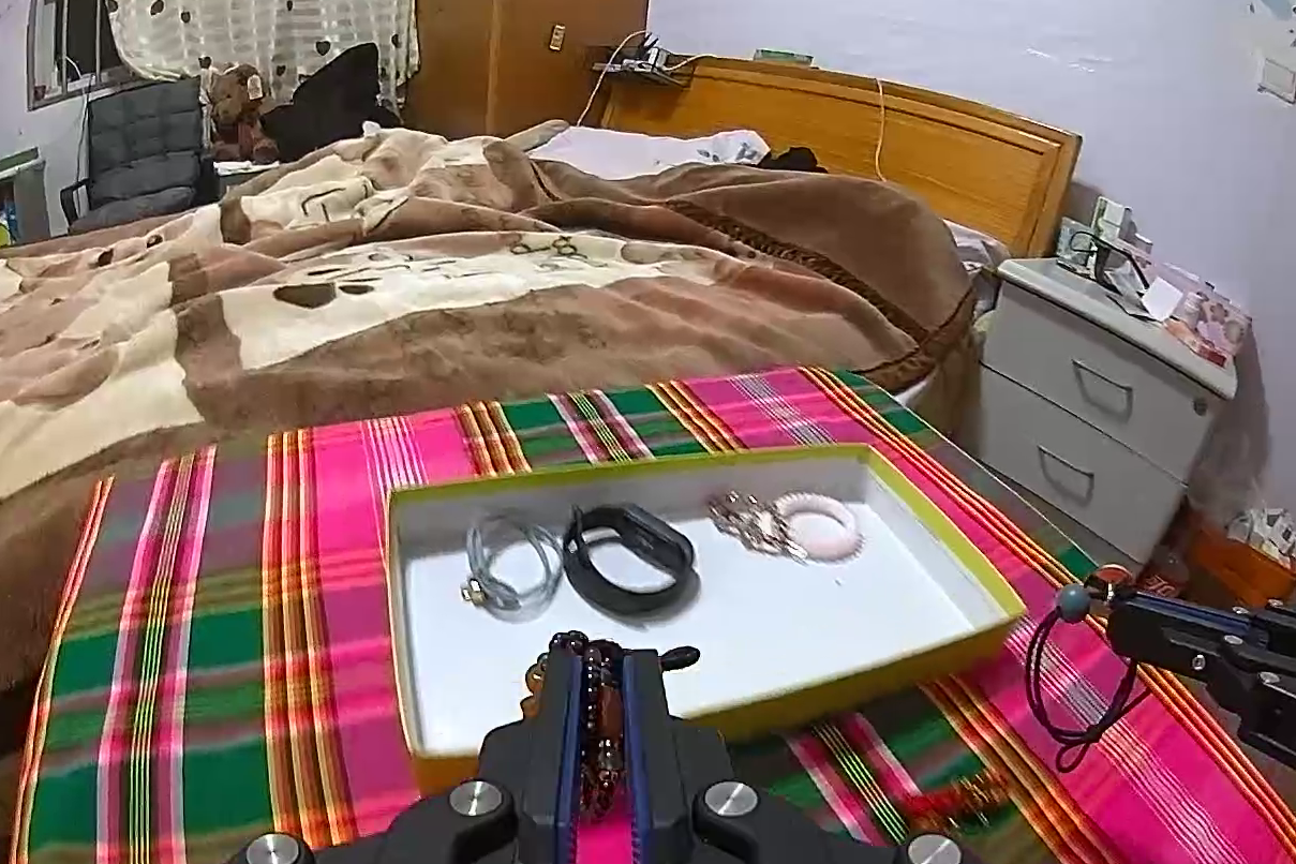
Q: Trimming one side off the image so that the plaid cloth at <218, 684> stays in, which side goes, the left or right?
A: Right.
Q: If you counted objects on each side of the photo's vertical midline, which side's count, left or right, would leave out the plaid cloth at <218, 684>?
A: Right.
